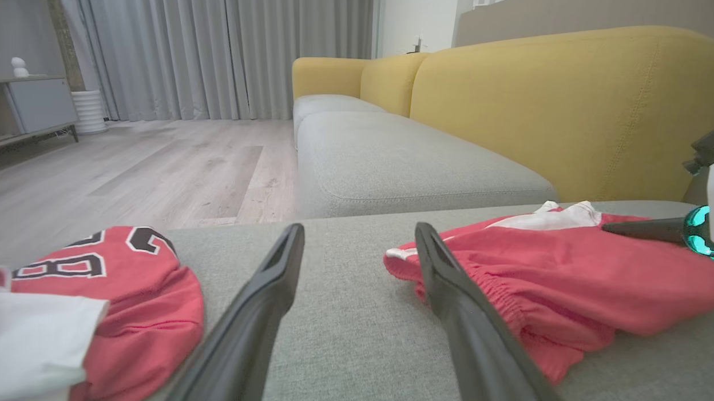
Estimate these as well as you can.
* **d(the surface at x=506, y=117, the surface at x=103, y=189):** 70.3 inches
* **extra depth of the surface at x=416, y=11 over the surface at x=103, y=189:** 31.1 inches
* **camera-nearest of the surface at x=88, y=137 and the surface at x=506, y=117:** The surface at x=506, y=117
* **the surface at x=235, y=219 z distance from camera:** 44.6 inches
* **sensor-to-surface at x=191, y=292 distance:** 8.0 inches
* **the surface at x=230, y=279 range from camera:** 9.3 inches
